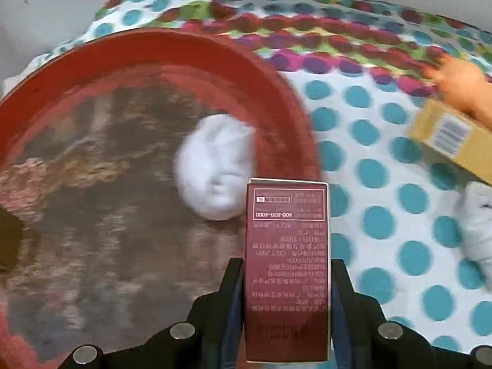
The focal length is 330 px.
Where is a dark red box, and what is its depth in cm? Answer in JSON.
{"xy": [287, 255], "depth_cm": 10.6}
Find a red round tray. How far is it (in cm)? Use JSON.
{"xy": [76, 151], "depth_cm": 23.8}
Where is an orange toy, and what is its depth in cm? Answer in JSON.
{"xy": [464, 88], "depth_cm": 23.3}
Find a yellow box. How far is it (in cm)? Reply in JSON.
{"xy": [441, 127], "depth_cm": 19.9}
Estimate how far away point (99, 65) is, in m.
0.27
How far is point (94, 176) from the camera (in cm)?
22.7
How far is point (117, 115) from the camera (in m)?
0.26
